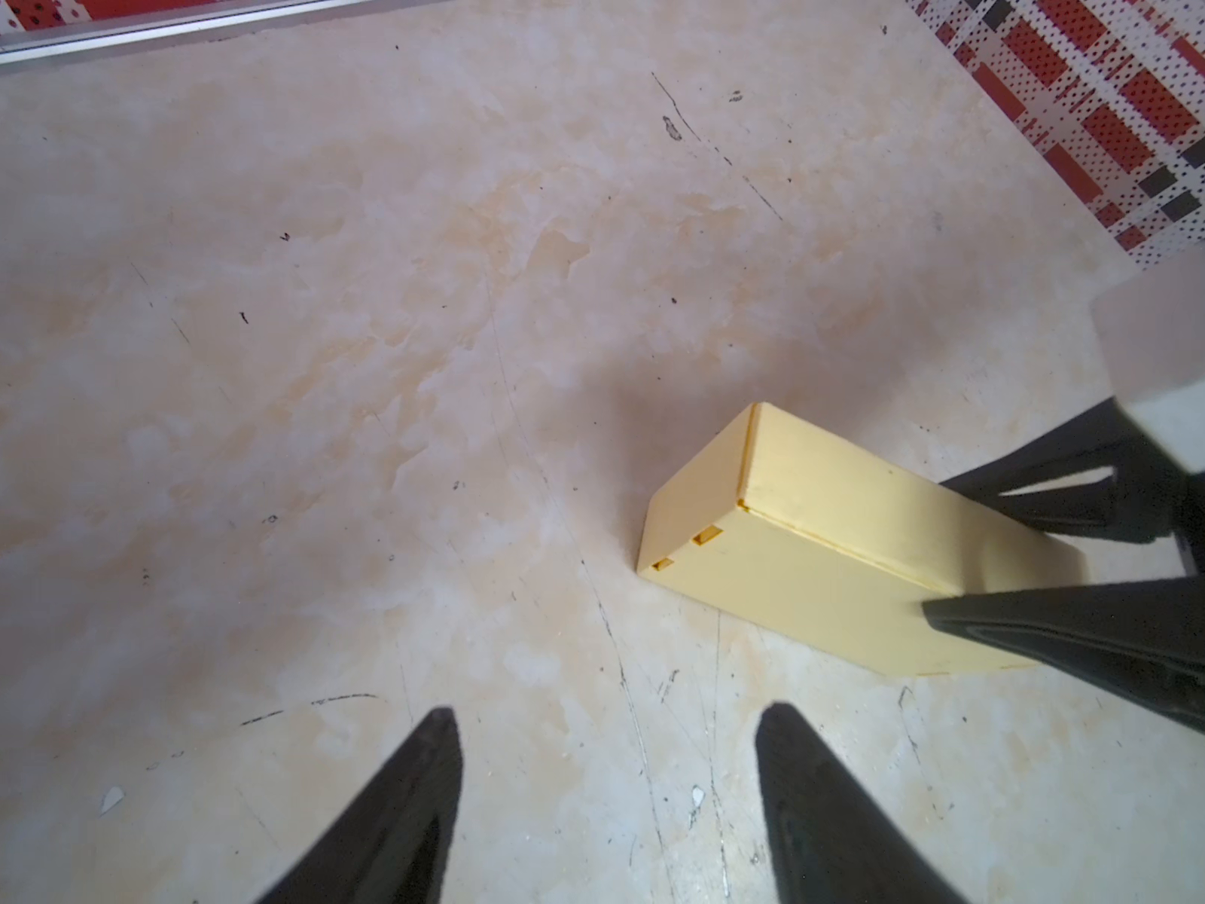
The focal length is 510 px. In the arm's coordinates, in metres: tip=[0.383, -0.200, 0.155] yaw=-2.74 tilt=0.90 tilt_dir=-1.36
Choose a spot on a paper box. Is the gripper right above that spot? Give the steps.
Paper box: pixel (816, 548)
Going straight down, the gripper lands at: (528, 711)
Gap right in the picture ~ 0.084 m
Gap up in the picture ~ 0.048 m
Picture right, in the arm's axes = (cos(yaw), sin(yaw)) = (cos(-2.74), sin(-2.74)) = (-0.920, -0.391)
Picture up, in the arm's axes = (-sin(yaw), cos(yaw)) = (0.391, -0.920)
Move = gap right * picture right + gap up * picture up = 0.084 * (-0.920, -0.391) + 0.048 * (0.391, -0.920) = (-0.059, -0.077) m
New position = tip + move = (0.383, -0.200) + (-0.059, -0.077) = (0.324, -0.277) m
Length of the move = sqrt((-0.059)**2 + (-0.077)**2) = 0.097 m
Lined up (within 0.02 m)? 0.097 >= 0.02, so no
